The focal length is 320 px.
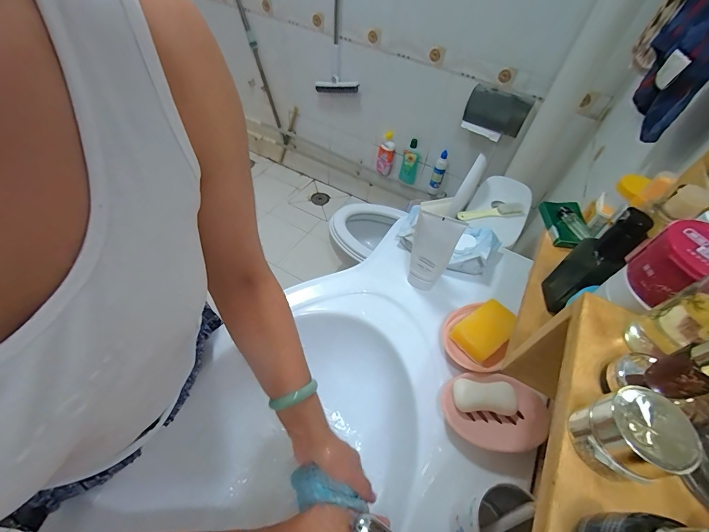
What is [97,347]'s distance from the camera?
0.204 meters

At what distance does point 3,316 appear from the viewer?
0.526 ft

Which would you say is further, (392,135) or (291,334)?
(392,135)

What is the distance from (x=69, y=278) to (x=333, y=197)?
6.266 feet

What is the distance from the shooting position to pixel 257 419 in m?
0.518

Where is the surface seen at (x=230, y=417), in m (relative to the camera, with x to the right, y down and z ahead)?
(-0.196, 0.239, 0.508)

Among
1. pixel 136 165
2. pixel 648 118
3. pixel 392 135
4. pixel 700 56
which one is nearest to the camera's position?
pixel 136 165

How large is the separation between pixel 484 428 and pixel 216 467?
15.44 inches

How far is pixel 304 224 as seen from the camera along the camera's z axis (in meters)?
1.921

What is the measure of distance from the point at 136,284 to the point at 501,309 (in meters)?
0.517

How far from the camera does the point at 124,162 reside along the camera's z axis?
0.183 m

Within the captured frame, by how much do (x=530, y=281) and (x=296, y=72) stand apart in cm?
170.3

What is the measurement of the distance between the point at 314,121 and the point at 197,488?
5.798 ft

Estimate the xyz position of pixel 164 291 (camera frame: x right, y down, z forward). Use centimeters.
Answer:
(-14.2, 1.9, 24.0)

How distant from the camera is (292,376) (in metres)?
0.414

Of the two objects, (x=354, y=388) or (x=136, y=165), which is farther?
(x=354, y=388)

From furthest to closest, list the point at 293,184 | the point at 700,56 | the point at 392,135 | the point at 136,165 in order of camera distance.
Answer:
the point at 293,184
the point at 392,135
the point at 700,56
the point at 136,165

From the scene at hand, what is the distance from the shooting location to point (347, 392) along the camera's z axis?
0.578m

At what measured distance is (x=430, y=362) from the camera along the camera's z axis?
551 millimetres

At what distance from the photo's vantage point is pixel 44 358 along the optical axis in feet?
0.586

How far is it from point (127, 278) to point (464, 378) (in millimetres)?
456

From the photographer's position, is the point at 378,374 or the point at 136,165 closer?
the point at 136,165

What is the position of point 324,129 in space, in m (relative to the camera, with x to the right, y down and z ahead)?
(-0.171, -0.769, 1.807)
